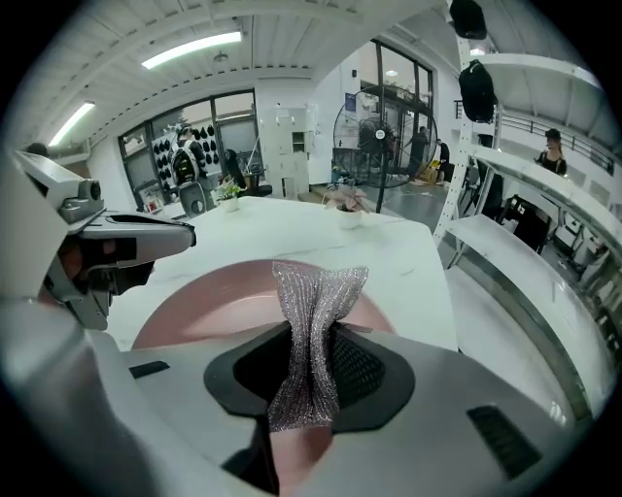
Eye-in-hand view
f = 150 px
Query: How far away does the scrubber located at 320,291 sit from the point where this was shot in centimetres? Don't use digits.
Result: Eleven centimetres
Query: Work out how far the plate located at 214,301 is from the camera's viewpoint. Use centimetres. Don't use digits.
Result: Sixteen centimetres
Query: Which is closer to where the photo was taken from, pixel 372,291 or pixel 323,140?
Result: Pixel 372,291
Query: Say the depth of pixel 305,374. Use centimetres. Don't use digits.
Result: Nine centimetres
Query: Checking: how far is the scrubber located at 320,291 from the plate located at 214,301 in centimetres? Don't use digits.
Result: Fourteen centimetres
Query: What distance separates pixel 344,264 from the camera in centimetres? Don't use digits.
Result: Twenty-three centimetres
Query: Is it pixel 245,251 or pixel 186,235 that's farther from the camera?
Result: Pixel 245,251
